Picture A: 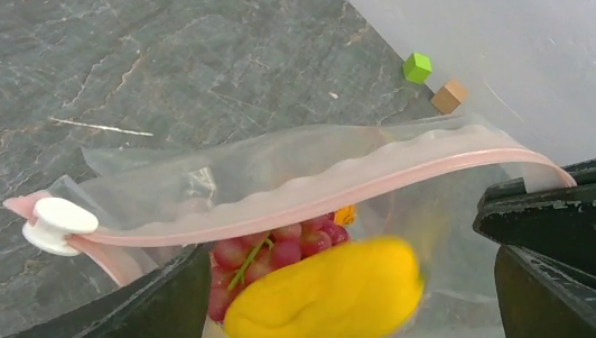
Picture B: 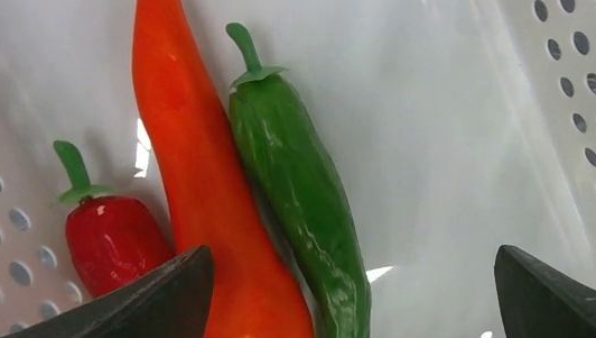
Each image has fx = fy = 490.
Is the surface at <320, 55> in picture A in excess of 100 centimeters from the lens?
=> no
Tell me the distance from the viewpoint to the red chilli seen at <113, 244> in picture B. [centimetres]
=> 16.8 centimeters
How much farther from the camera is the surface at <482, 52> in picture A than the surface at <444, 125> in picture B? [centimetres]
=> 38.5 centimeters
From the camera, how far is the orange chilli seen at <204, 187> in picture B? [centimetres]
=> 16.2 centimeters
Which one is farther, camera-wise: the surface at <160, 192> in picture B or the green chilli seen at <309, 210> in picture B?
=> the surface at <160, 192> in picture B
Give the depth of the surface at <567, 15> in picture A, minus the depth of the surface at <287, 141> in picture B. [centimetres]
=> 33.9 centimeters
